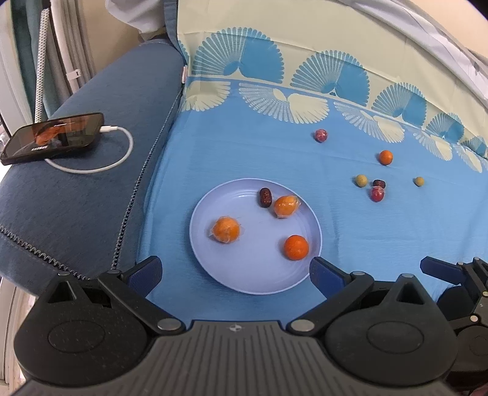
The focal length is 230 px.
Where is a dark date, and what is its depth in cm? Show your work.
Position in the image: (265, 197)
Edge pixels: (265, 187), (265, 208)
Span in the image = 208 - 187 = 21 px
True span ~ 3.4 cm
Distance from the camera = focal length * true span / span in the image = 230 * 3.4 / 21 = 37.2 cm
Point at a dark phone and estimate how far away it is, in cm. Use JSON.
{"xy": [52, 137], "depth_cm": 20.5}
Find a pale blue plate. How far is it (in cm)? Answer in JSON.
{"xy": [244, 277], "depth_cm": 29.7}
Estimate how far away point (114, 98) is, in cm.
30.3
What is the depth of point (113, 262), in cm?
24.0
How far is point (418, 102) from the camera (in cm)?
56.4
